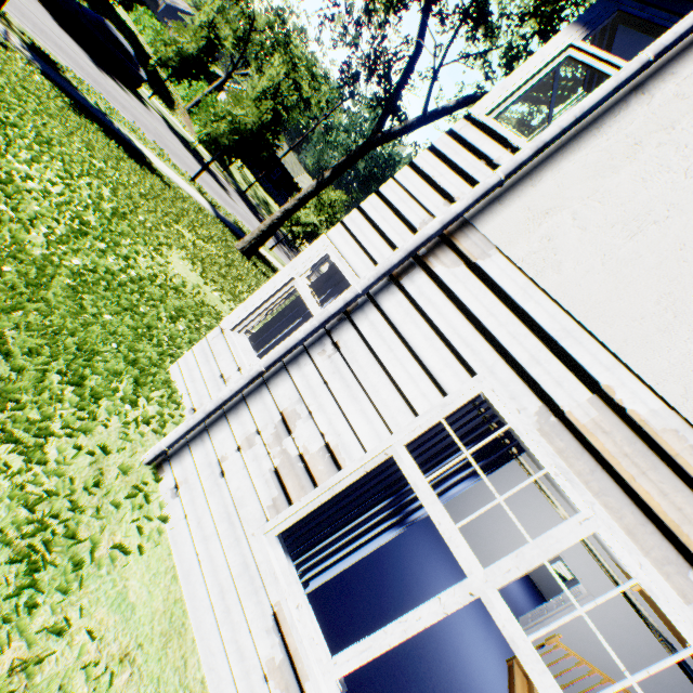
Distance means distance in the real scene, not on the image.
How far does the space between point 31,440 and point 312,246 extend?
294 centimetres

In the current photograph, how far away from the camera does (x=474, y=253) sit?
2.55 metres

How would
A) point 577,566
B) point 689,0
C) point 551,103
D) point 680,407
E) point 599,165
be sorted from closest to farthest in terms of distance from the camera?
point 680,407 < point 599,165 < point 689,0 < point 551,103 < point 577,566

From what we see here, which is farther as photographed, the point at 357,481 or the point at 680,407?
the point at 357,481

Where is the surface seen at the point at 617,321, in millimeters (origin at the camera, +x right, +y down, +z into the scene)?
(1636, -153, 2090)

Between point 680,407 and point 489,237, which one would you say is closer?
point 680,407

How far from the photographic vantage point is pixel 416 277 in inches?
106

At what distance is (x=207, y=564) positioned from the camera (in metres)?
2.72

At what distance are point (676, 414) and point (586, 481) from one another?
23.2 inches

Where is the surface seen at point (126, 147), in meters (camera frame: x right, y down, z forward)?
(-8.07, -7.28, 12.69)

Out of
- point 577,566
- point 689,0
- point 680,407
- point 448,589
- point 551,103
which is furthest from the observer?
point 577,566

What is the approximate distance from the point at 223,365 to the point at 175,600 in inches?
84.4

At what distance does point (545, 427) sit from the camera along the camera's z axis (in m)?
2.09

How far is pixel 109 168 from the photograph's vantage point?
8.85 metres

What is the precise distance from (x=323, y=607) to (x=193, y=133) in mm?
36983

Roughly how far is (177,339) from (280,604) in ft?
12.1

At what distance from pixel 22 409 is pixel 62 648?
5.13 feet

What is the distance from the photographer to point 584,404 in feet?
6.70

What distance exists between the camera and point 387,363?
2592mm

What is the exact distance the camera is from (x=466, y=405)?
2527 millimetres

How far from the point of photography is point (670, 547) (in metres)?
1.74

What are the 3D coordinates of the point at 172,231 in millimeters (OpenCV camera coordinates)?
(-4577, -3037, 9125)

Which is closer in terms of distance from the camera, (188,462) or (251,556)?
(251,556)
